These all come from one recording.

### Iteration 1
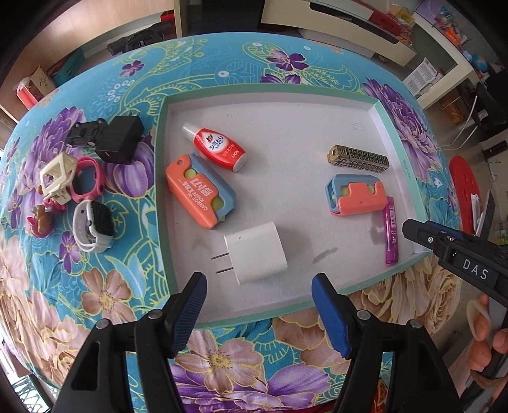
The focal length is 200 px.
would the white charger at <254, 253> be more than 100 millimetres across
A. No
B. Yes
A. No

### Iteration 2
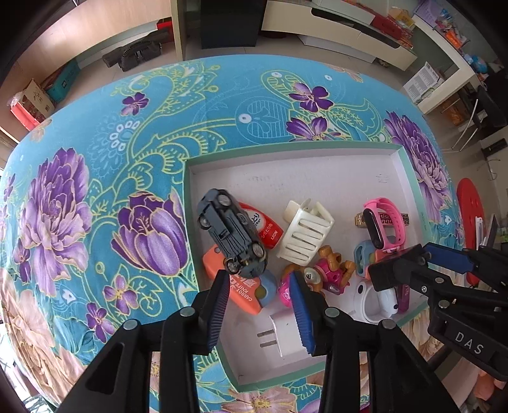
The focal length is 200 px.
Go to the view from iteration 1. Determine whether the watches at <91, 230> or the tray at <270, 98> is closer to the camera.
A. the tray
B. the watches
B. the watches
